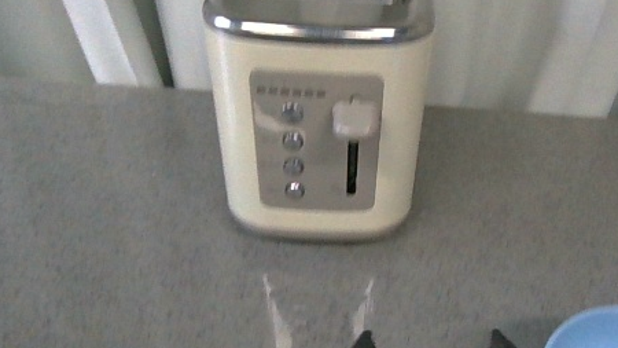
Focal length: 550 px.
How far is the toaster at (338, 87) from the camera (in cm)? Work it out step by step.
Real size ≈ 14.6 cm
Edges: (212, 79), (423, 93)
Size in pixels = sqrt((423 - 212)^2 + (93 - 79)^2) = 211 px
Distance from the camera = focal length * real size / size in pixels = 550 * 14.6 / 211 = 38.1 cm
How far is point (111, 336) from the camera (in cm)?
39.9
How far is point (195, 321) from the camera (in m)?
0.414
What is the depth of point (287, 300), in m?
0.436
